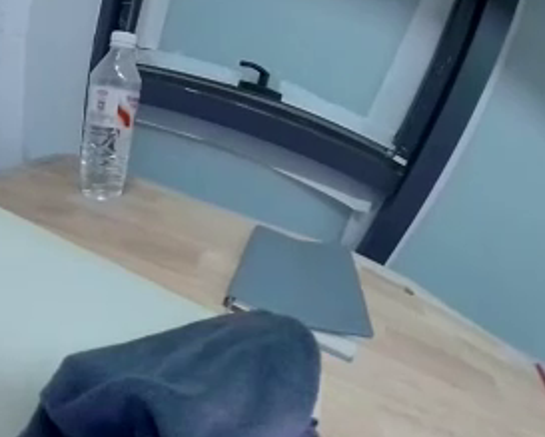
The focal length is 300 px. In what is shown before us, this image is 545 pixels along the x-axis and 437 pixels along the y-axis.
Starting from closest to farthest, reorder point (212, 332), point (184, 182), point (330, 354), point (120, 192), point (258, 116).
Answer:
1. point (212, 332)
2. point (330, 354)
3. point (120, 192)
4. point (258, 116)
5. point (184, 182)

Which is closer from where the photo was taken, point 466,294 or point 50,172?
point 50,172

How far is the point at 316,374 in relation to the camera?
10.7 centimetres

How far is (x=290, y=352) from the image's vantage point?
107mm

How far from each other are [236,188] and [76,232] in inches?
26.56

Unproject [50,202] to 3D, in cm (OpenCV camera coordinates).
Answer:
(-29.7, -4.1, 35.5)

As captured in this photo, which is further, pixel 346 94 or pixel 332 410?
pixel 346 94

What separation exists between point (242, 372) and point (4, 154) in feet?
2.826

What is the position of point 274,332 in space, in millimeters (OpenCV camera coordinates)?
(2, 43, 111)

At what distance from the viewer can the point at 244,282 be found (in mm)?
322

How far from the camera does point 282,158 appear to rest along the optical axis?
92.0 cm

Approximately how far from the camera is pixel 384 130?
897 millimetres

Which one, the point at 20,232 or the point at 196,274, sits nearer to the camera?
the point at 20,232

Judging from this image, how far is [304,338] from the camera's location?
116 mm

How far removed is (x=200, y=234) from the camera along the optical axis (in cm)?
42.1

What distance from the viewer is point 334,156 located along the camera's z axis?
2.868 feet

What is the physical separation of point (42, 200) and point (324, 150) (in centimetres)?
70.1

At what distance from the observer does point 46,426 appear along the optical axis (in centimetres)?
7.5

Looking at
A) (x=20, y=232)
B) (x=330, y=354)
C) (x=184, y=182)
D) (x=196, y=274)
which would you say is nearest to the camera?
(x=20, y=232)

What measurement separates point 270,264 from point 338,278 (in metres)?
0.088

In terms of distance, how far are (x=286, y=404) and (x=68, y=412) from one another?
3.22 inches

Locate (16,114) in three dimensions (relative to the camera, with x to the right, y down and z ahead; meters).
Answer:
(-0.564, -0.293, 0.572)

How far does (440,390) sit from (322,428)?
0.693ft
